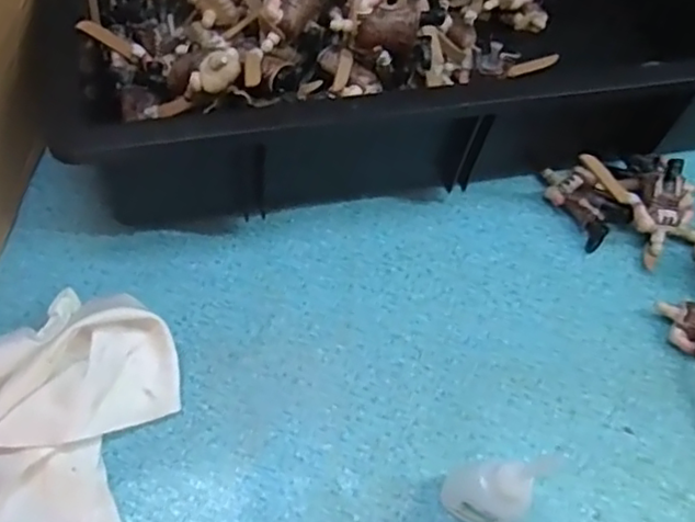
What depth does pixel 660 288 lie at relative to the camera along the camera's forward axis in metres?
0.418

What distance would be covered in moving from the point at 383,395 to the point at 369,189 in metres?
0.133

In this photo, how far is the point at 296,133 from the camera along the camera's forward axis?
1.338 ft

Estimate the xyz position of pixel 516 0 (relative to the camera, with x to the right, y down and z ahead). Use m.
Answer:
(0.123, -0.190, 0.483)

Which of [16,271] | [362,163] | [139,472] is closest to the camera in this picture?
[139,472]

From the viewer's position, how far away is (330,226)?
1.352ft

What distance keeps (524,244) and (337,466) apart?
0.595 feet

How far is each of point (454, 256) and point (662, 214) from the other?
0.417 ft

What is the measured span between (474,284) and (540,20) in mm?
230

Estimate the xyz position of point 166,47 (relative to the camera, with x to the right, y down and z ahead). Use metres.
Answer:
(-0.109, -0.128, 0.388)

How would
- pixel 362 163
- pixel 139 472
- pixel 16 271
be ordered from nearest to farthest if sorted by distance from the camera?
1. pixel 139 472
2. pixel 16 271
3. pixel 362 163

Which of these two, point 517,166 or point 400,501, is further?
point 517,166

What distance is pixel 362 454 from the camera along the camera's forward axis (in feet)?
1.142

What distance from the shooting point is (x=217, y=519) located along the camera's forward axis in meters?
0.322

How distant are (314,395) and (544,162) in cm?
21.9

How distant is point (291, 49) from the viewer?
39.1cm

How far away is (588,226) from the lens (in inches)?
16.60

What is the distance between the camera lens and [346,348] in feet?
1.232

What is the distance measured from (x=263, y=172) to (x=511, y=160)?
0.164 meters

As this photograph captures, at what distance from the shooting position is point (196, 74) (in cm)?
33.9

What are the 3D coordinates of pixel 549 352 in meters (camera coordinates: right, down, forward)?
(0.114, 0.051, 0.390)

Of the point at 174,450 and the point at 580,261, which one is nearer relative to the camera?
the point at 174,450

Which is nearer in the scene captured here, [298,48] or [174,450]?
[174,450]
